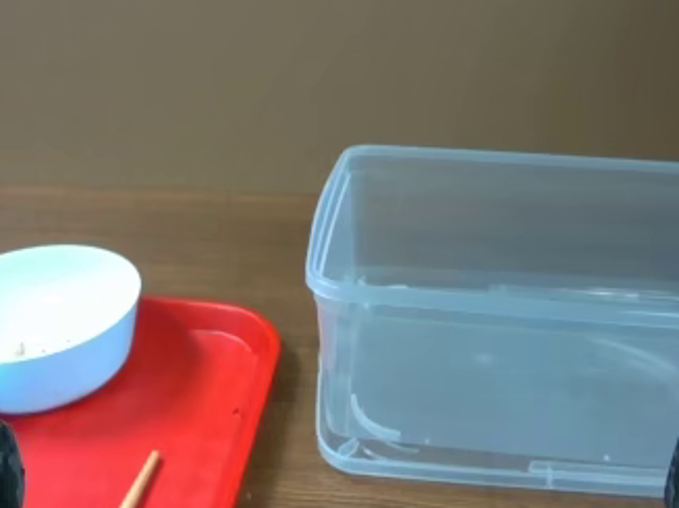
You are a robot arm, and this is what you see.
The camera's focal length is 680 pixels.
Q: Should someone behind the camera, looking the same way, grab the red tray near (177, 407) with their left or right hand if they want to reach across their body?
1: right
2: left
A: 1
Q: Which border of the frame, right or left, lies furthest from the red tray near (177, 407)?
1: right
2: left
A: 1
